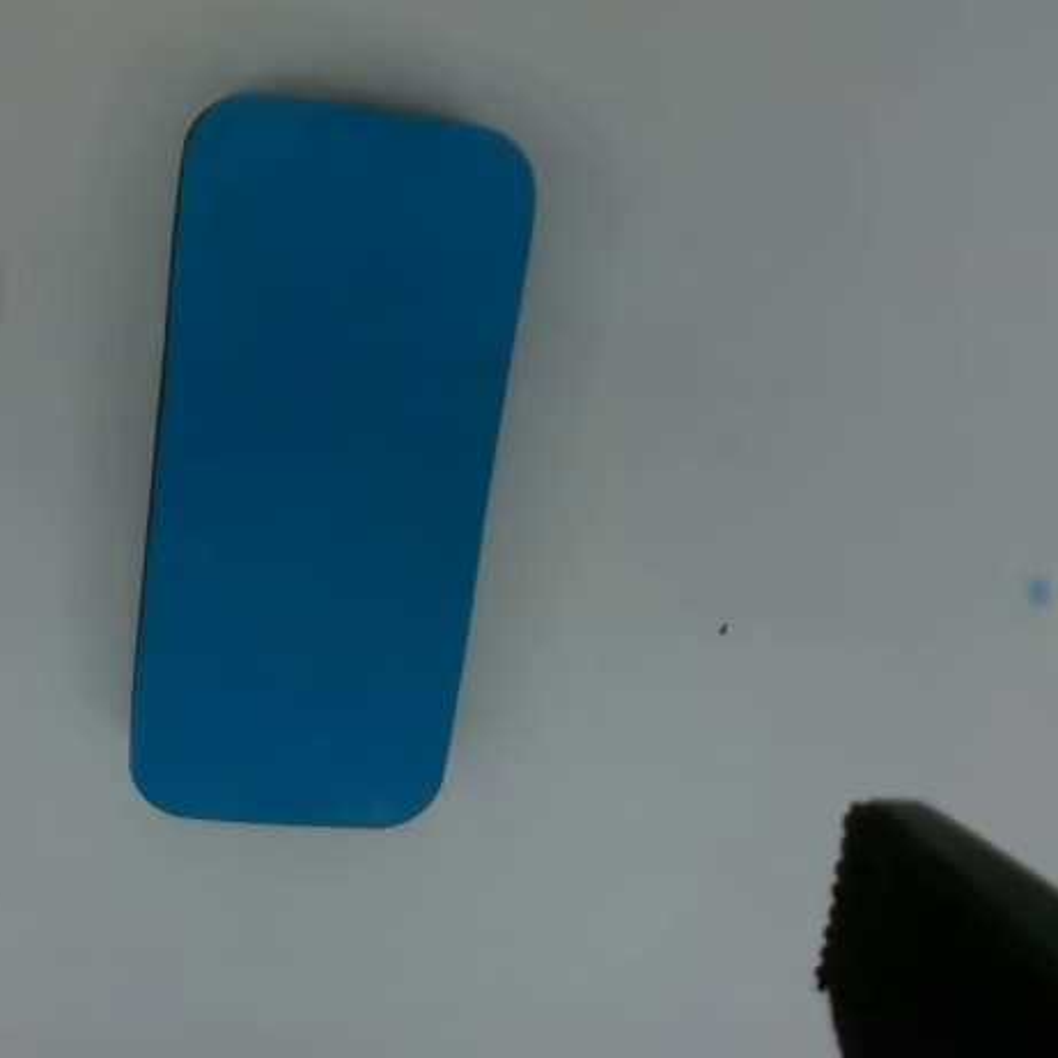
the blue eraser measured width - 1.9 inches
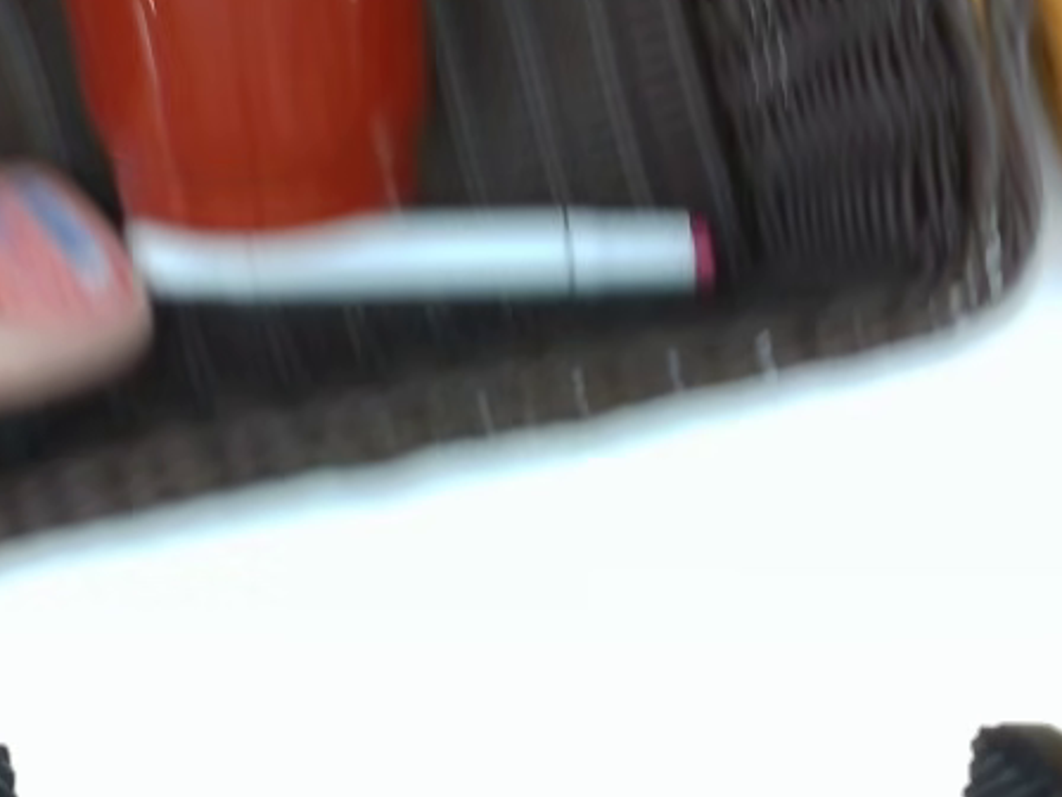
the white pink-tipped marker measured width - 0.9 inches
